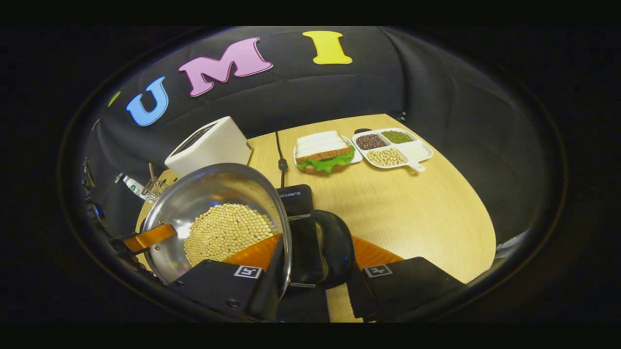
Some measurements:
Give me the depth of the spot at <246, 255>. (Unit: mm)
90
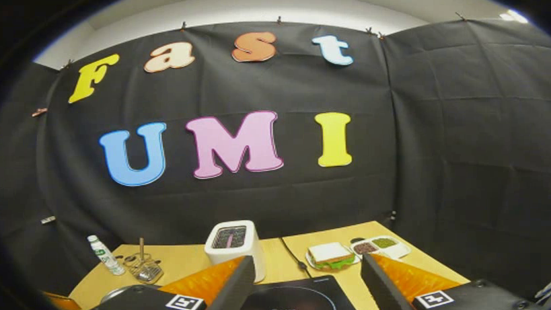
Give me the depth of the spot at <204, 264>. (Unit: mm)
557
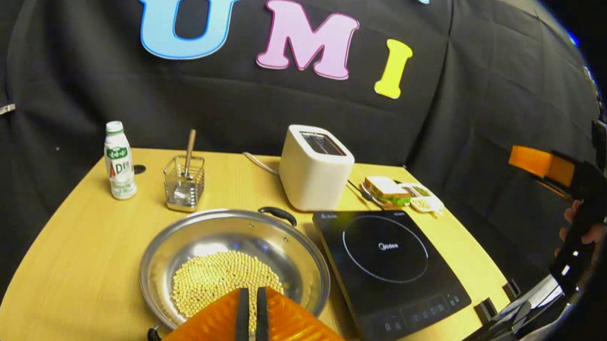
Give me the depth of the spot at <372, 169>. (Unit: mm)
882
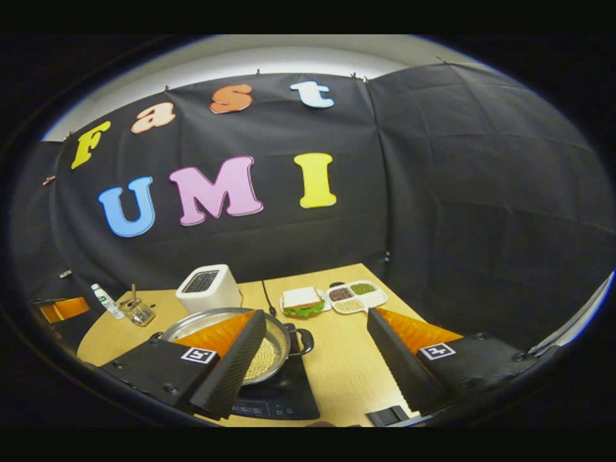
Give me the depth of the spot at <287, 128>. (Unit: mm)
643
